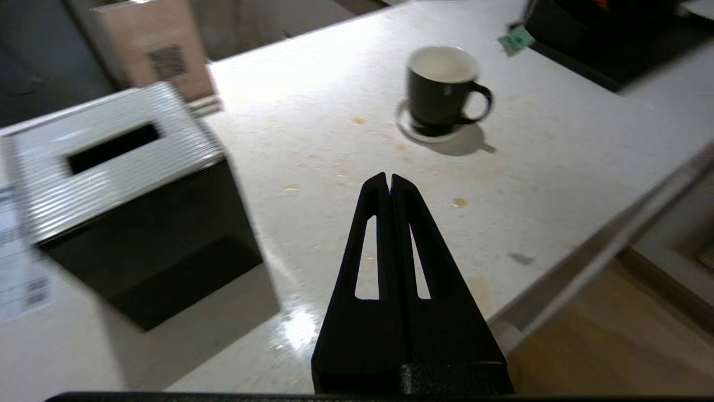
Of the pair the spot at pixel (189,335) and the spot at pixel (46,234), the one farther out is the spot at pixel (189,335).
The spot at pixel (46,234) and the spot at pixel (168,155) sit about 0.090 meters from each other.
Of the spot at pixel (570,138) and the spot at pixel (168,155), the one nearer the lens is the spot at pixel (168,155).
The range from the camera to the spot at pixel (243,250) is 0.356 meters.
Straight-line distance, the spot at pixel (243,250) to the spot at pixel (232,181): 0.091 meters.
